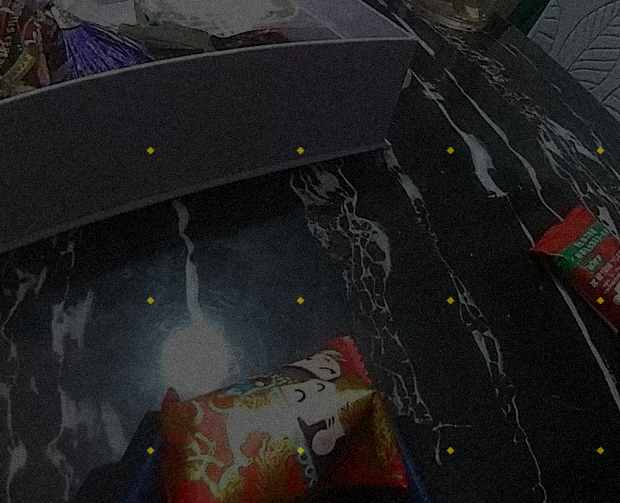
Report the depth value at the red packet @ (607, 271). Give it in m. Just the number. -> 0.182
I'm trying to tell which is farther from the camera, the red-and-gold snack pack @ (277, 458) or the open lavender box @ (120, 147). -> open lavender box
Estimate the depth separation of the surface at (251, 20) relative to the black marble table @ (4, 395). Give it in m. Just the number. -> 0.096
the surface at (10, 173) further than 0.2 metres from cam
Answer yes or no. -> No.
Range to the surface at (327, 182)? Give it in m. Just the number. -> 0.201
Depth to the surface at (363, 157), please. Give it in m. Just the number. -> 0.218
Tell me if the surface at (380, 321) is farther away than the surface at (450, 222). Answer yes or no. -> No.
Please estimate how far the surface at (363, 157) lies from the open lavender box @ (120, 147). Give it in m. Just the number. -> 0.111
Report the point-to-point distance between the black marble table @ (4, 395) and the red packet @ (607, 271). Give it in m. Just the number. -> 0.235
